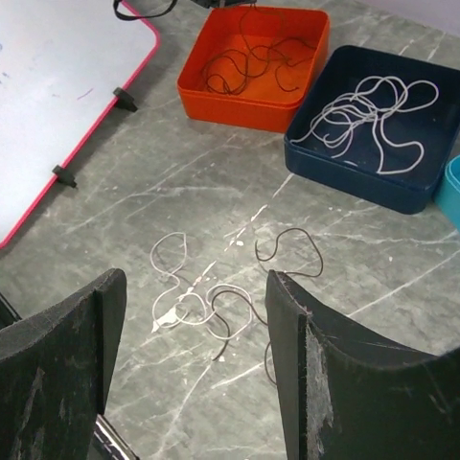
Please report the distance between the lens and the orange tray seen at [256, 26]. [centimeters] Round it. Approximately 66 centimeters.
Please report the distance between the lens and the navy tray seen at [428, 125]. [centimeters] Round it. Approximately 54 centimeters.
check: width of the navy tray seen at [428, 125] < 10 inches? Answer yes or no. Yes.
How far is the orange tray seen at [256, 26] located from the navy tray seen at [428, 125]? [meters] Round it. Approximately 0.31 meters.
